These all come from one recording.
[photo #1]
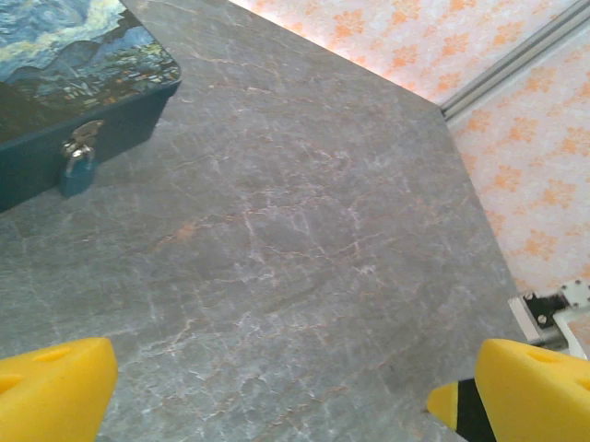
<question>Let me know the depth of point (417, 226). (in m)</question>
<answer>0.498 m, roughly.</answer>
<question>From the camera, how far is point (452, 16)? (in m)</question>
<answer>It's roughly 0.599 m from the lens.</answer>
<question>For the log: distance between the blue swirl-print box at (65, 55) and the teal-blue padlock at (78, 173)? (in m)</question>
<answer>~0.072 m</answer>
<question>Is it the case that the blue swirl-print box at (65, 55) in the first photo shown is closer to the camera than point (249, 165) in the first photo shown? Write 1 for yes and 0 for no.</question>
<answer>1</answer>
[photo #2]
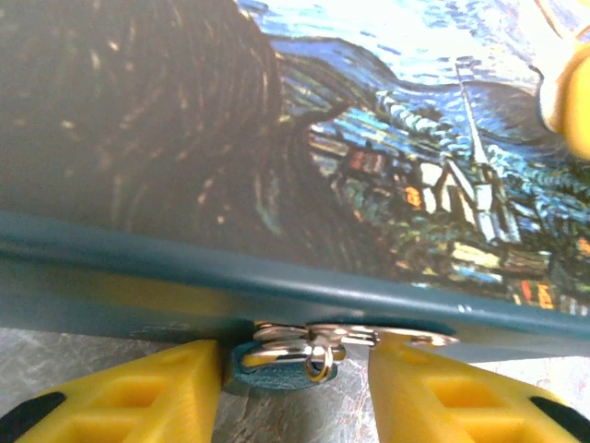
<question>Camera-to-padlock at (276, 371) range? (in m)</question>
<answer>I'd estimate 0.086 m.</answer>
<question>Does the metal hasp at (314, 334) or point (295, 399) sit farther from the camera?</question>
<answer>Point (295, 399) is further away.</answer>
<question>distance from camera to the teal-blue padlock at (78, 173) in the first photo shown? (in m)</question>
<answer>Its depth is about 0.239 m.</answer>
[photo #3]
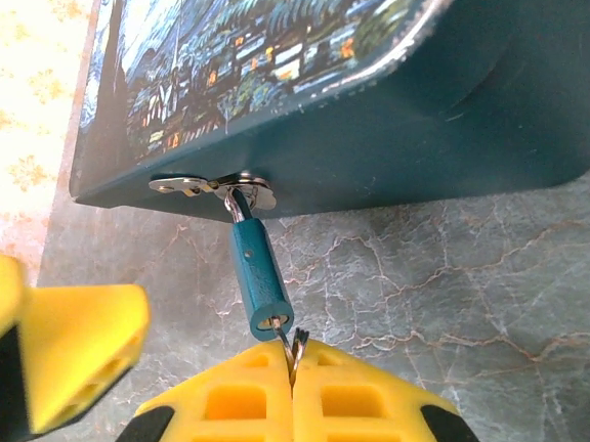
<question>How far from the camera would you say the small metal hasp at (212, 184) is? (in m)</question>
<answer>It's about 0.106 m away.</answer>
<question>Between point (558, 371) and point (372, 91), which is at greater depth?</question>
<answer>Point (558, 371) lies farther out.</answer>
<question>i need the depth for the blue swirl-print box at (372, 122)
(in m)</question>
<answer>0.062 m.</answer>
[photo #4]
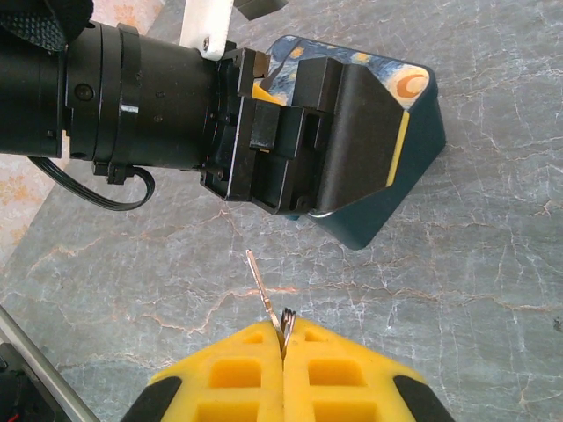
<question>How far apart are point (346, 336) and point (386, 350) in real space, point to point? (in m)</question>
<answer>That's roughly 0.031 m.</answer>
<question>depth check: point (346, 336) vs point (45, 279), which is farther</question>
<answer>The more distant is point (45, 279).</answer>
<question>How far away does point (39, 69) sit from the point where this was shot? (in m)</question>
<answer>Roughly 0.114 m.</answer>
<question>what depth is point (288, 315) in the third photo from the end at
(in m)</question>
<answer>0.062 m.</answer>
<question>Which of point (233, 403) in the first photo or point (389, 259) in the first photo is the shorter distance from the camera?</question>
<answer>Point (233, 403) in the first photo.</answer>
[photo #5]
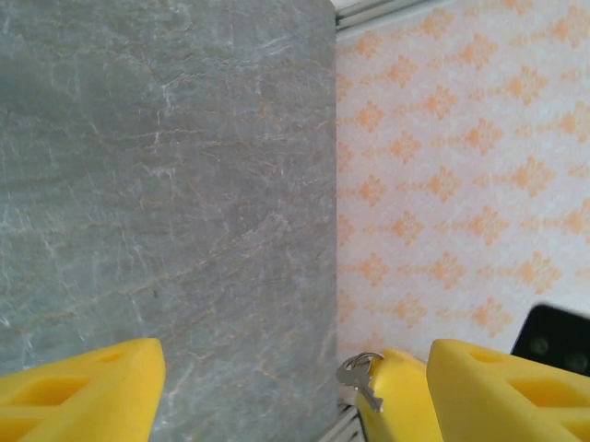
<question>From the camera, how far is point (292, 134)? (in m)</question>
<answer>The depth is 0.494 m.</answer>
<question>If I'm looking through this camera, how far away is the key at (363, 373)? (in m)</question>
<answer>0.132 m, roughly.</answer>
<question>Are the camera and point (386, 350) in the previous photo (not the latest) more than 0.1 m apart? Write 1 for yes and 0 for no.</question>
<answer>1</answer>
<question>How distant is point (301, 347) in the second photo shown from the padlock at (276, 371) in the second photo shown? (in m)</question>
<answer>Around 0.015 m.</answer>
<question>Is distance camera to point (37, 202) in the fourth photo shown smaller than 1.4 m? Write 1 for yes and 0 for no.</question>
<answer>1</answer>
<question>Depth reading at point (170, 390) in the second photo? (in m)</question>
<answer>Maybe 0.066 m.</answer>
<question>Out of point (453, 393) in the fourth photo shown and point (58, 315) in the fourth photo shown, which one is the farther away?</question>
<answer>Point (58, 315) in the fourth photo shown sits farther back.</answer>
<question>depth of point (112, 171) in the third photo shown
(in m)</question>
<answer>0.122 m or so.</answer>
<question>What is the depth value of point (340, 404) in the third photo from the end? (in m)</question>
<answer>It's 0.075 m away.</answer>
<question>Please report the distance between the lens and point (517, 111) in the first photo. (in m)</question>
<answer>About 0.702 m from the camera.</answer>
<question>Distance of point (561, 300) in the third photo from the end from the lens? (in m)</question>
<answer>It's about 0.093 m away.</answer>
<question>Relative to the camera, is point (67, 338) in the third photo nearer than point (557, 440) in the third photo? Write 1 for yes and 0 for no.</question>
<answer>0</answer>
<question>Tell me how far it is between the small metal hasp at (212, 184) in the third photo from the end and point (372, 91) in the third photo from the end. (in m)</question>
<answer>approx 0.064 m</answer>
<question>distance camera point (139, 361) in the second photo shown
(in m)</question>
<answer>Approximately 0.077 m.</answer>
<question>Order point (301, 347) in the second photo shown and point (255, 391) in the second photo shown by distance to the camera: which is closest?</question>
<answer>That's point (301, 347) in the second photo shown.</answer>
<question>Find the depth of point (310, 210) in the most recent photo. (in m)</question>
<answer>It's roughly 0.529 m from the lens.</answer>
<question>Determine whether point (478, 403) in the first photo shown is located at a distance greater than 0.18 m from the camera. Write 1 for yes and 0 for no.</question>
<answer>1</answer>
